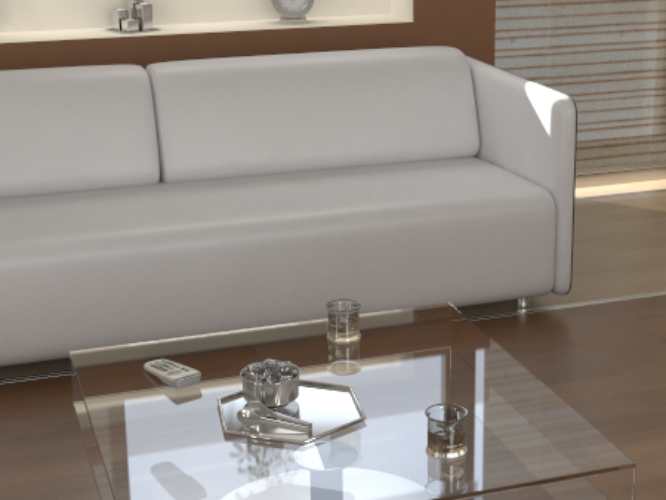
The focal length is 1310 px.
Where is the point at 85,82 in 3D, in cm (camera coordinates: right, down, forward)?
(-74, -51, 398)

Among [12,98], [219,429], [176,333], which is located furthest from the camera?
[12,98]

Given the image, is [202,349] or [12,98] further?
[12,98]

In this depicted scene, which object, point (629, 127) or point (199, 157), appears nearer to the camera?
point (199, 157)

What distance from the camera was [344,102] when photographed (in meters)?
4.17

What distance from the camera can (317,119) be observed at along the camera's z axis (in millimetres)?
4143

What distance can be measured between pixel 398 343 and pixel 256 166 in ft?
4.32

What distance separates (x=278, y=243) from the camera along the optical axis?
3.59 metres

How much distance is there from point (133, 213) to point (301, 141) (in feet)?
2.24

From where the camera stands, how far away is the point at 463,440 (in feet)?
7.85

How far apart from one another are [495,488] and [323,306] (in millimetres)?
1460

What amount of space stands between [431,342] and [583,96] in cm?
251

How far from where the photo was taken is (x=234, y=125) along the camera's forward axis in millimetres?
4072

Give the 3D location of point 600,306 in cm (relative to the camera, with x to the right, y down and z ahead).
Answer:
(82, 17, 398)

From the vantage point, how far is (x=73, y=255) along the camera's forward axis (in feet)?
11.3

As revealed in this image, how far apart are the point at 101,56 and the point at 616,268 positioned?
1881 mm

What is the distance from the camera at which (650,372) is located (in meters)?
3.50

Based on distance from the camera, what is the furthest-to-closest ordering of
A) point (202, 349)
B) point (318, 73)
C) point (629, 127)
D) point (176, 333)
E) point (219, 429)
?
point (629, 127), point (318, 73), point (176, 333), point (202, 349), point (219, 429)

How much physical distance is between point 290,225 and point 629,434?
1.07 meters

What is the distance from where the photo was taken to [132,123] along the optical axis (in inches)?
157

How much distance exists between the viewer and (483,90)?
4.26 m

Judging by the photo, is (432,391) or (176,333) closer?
(432,391)

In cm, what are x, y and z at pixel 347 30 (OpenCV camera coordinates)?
(5, -79, 472)
